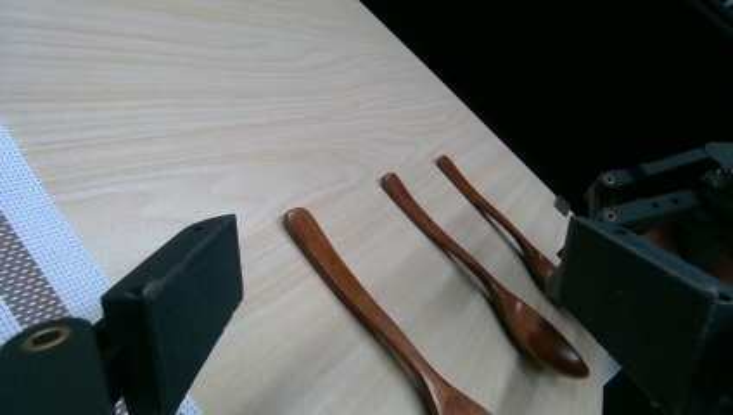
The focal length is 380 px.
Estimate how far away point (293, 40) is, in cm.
34.9
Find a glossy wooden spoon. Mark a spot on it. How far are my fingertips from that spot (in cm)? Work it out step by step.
Where the fingertips would meet: at (398, 232), depth ≈ 11.4 cm
Glossy wooden spoon: at (538, 339), depth ≈ 24.1 cm
Forward = object depth - fingertip depth = 24.1 - 11.4 = 12.7 cm
Right of the fingertips ≈ 10.1 cm
Down from the fingertips ≈ 7.8 cm
Total distance = sqrt(forward^2 + right^2 + down^2) = sqrt(12.7^2 + 10.1^2 + 7.8^2) = 18.0 cm
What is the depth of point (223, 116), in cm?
22.7
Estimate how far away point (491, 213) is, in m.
0.34
